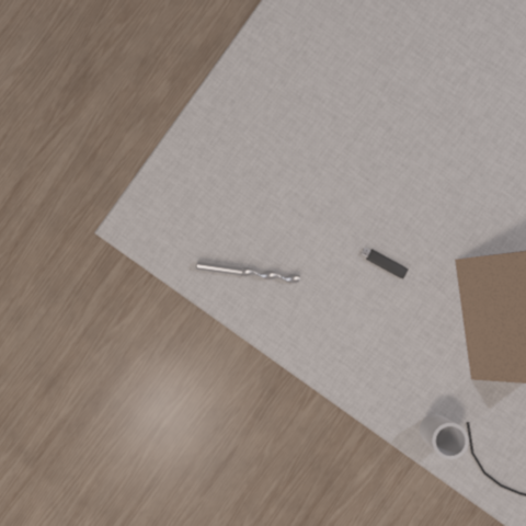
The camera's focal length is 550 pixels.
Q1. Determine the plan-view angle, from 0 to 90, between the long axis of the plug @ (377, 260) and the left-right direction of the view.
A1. 29°

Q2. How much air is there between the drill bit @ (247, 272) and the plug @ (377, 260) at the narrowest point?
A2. 6.4 centimeters

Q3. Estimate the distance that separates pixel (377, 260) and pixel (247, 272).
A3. 12.8 centimeters

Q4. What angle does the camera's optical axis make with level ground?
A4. 86°

